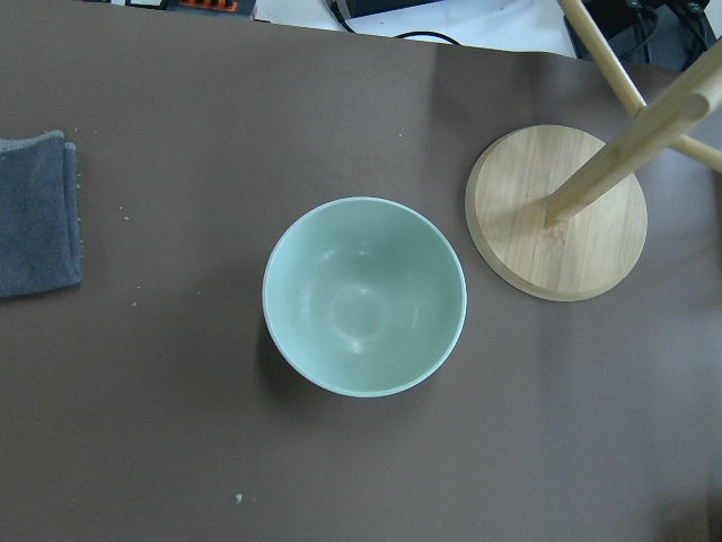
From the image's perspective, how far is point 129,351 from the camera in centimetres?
37.5

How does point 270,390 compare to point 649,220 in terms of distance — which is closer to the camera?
point 270,390

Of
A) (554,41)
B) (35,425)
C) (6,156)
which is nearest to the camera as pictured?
(35,425)

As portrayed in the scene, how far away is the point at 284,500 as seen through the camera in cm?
35.8

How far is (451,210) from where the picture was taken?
16.74 inches

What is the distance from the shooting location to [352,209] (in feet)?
1.189

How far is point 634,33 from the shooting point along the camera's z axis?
0.560m

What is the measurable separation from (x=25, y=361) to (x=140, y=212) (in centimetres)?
13.3

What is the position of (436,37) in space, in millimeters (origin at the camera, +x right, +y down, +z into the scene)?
(83, -261, 589)

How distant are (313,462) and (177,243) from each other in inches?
7.54

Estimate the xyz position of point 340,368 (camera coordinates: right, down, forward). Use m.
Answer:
(-0.015, 0.068, 0.356)

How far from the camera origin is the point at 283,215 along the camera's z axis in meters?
0.412

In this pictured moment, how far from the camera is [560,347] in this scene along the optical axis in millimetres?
403

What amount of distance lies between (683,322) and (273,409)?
0.328 m

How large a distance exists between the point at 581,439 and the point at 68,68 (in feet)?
1.645

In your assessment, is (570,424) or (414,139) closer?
(570,424)

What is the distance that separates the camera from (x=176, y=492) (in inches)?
13.93

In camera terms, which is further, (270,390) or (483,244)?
(483,244)

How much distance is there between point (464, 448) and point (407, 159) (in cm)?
23.1

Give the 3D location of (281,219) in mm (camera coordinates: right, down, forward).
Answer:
(-64, -39, 411)

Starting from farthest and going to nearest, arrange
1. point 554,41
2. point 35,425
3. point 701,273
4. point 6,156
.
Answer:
1. point 554,41
2. point 701,273
3. point 6,156
4. point 35,425

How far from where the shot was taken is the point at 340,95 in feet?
1.459

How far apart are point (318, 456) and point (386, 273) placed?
0.139m
